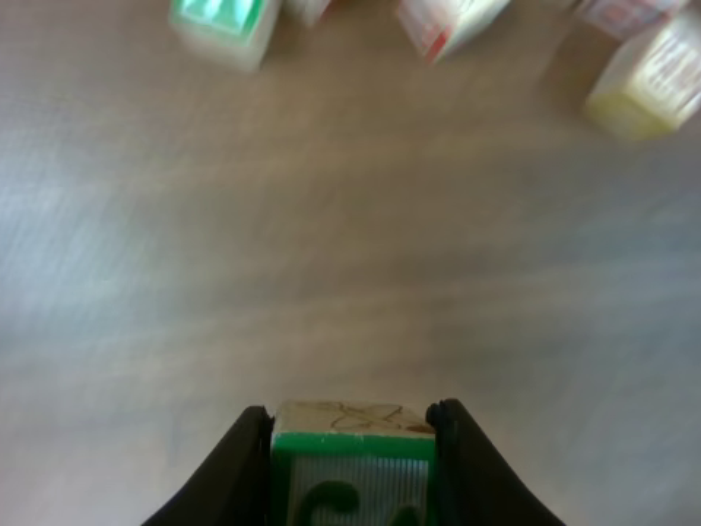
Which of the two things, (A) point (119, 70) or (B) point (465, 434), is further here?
(A) point (119, 70)

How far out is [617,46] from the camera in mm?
210

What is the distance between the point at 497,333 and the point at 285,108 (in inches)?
5.40

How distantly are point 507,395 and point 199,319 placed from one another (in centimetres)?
14.4

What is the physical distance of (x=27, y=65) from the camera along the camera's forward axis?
190mm

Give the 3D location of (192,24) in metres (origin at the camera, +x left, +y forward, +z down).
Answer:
(0.059, 0.176, -0.089)

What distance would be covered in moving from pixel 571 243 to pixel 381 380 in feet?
0.352

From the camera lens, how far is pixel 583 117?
0.212 metres

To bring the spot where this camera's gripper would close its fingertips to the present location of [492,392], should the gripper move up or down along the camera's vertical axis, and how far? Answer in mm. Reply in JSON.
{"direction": "down", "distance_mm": 26}

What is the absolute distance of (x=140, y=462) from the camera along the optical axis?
0.209m

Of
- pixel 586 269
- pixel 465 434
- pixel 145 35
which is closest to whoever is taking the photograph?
pixel 465 434

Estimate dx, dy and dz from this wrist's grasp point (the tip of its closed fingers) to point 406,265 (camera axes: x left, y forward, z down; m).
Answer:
(-0.025, 0.116, -0.033)

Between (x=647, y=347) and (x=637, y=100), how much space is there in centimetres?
11.5

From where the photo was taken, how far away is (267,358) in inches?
8.24

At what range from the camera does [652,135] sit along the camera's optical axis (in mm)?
200

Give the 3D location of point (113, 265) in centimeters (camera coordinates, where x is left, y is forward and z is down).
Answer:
(10.0, 20.0, 0.1)

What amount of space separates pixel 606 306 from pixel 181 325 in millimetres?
194

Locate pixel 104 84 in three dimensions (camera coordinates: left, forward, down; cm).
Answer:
(10.0, 19.3, -7.3)

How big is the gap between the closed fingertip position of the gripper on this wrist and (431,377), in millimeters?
128

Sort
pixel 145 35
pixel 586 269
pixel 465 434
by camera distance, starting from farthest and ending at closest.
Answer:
pixel 586 269 → pixel 145 35 → pixel 465 434

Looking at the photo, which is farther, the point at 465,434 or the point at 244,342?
the point at 244,342

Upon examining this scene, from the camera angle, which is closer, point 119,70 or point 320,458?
point 320,458

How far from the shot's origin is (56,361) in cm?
20.2

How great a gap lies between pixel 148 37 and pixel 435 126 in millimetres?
125

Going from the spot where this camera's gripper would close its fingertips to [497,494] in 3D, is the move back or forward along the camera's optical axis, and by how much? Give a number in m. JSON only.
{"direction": "back", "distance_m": 0.035}

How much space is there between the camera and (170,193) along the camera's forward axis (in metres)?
0.199

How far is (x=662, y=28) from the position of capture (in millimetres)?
180
